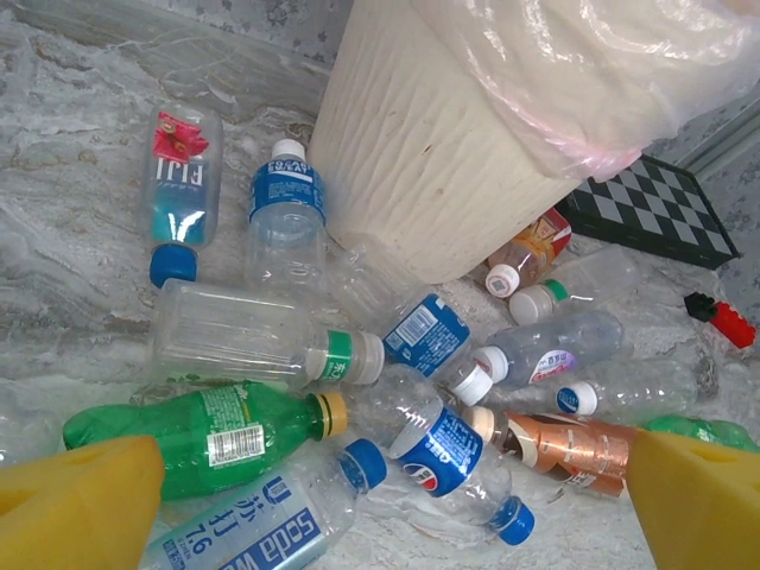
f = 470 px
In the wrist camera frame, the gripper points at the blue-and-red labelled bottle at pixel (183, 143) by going up.
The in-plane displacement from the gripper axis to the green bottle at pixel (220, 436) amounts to 0.10 m to the left and 0.12 m down.
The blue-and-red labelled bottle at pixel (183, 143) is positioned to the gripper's left.
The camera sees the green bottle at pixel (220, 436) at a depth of 0.26 m.
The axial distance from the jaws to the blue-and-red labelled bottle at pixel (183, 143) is 0.31 m.
